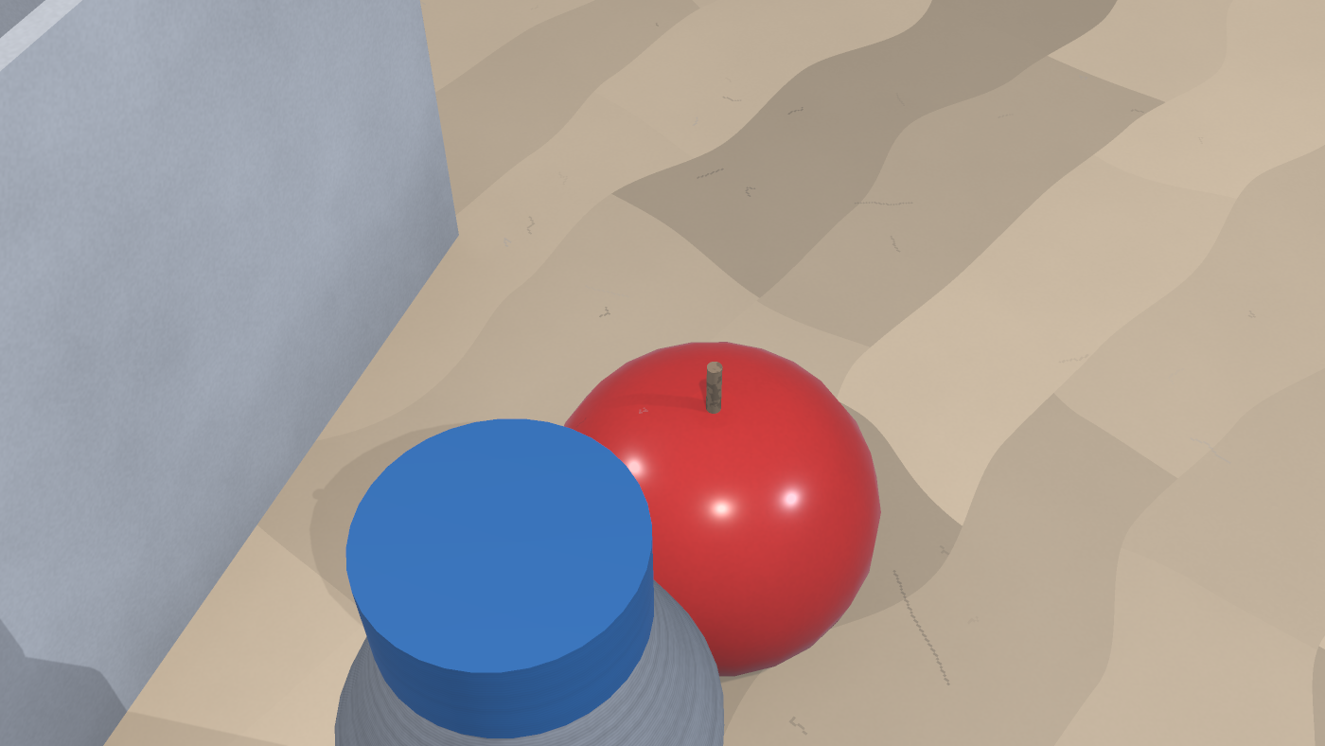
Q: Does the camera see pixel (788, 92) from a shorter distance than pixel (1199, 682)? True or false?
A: False.
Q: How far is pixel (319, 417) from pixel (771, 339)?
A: 10.2 centimeters.
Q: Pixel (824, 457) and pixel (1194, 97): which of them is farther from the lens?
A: Pixel (1194, 97).
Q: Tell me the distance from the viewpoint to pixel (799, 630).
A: 22.6 centimeters.
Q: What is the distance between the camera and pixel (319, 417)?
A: 29.1 centimeters.
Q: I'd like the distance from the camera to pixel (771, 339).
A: 31.0 centimeters.
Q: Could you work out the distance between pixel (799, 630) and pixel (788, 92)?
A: 18.9 centimeters.
